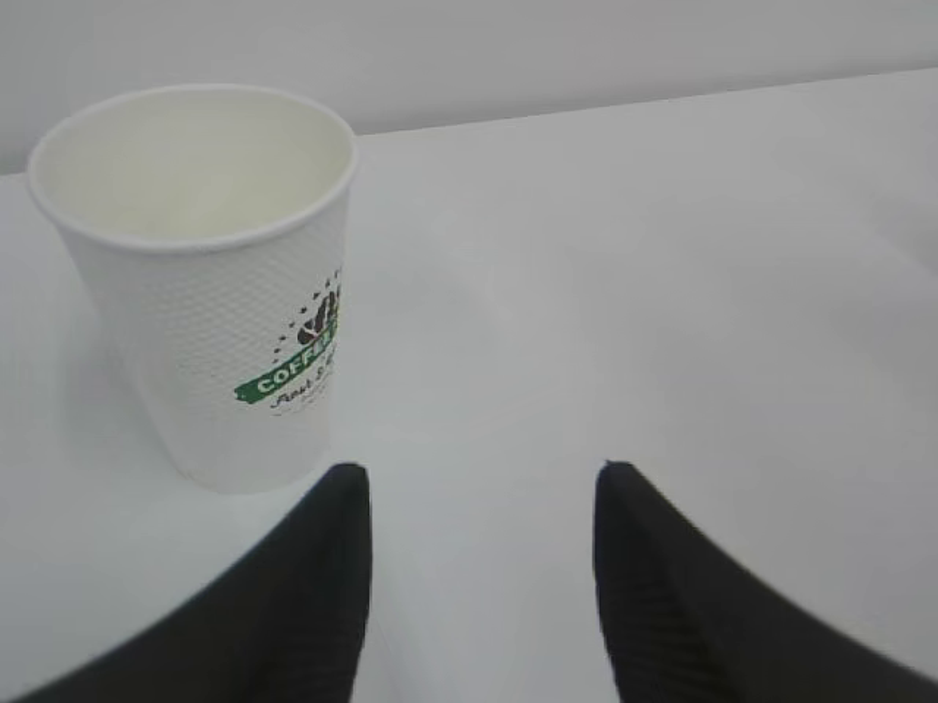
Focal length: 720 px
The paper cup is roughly 7 centimeters across.
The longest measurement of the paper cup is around 11 centimeters.
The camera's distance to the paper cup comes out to 18 centimeters.
